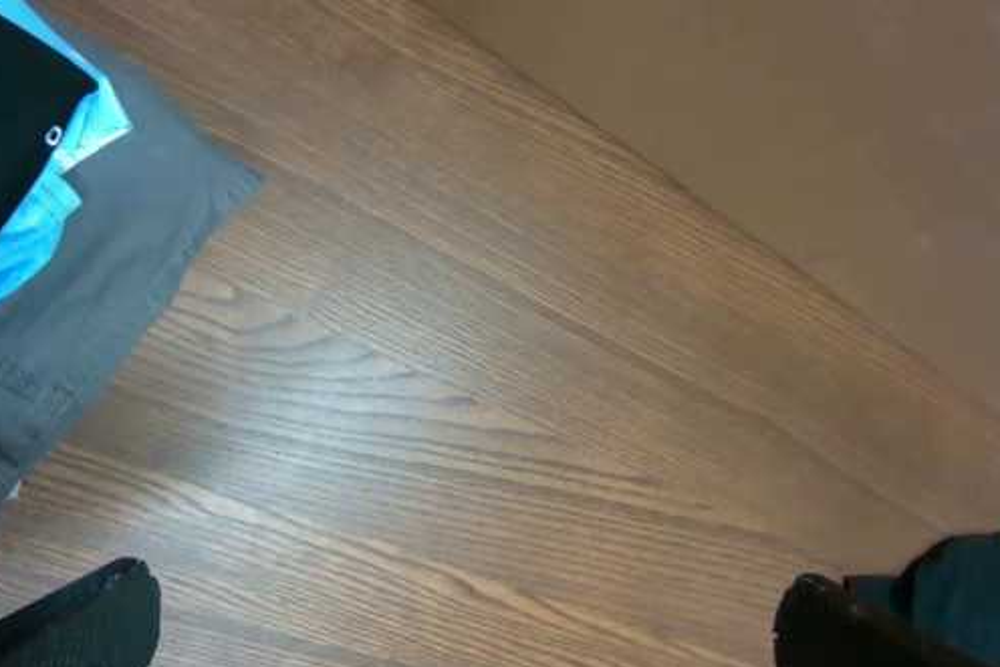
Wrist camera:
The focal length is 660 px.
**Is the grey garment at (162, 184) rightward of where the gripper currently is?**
No.

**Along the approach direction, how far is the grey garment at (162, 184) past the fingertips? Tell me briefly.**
The grey garment at (162, 184) is 0.277 m ahead.

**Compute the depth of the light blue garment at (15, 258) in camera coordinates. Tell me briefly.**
Maybe 0.309 m.

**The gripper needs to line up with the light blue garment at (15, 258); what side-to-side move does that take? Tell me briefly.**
It comes to 0.217 m to the left.

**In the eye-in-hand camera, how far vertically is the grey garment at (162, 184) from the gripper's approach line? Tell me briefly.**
0.007 m up relative to the gripper axis.

